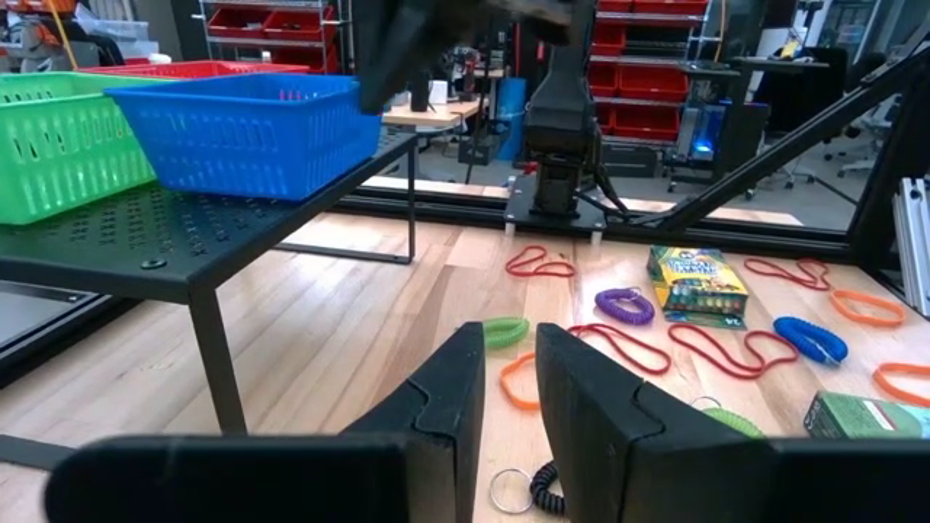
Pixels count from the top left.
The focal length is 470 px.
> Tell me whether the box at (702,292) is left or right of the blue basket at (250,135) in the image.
Right.
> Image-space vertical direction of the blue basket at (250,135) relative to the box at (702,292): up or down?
Up.
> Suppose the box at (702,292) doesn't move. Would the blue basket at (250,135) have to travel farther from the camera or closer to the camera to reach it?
Farther.
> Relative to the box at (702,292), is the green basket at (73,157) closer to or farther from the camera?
Closer.
